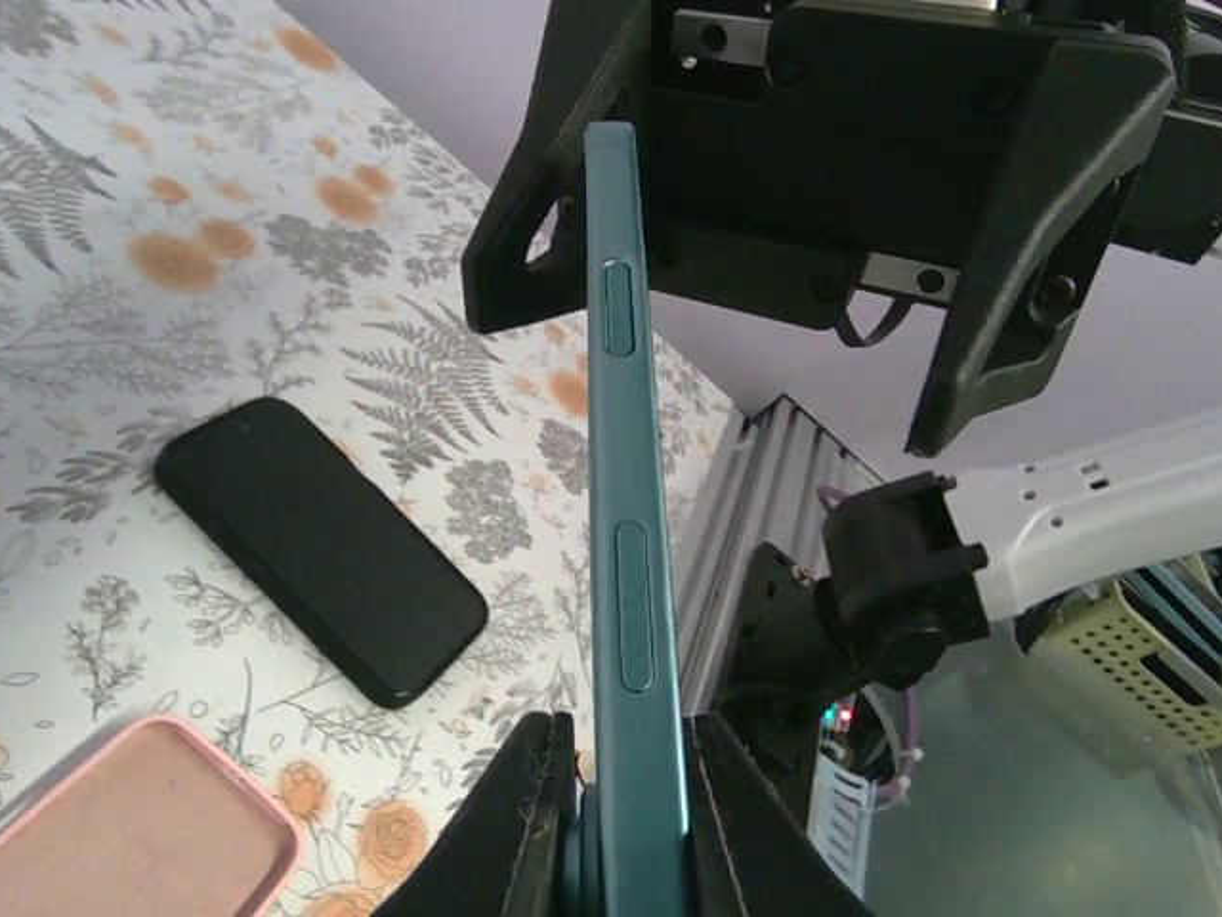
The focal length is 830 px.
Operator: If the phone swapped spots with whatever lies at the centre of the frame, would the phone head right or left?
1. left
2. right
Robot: 2
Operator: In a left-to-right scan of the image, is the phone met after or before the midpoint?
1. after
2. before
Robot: 2
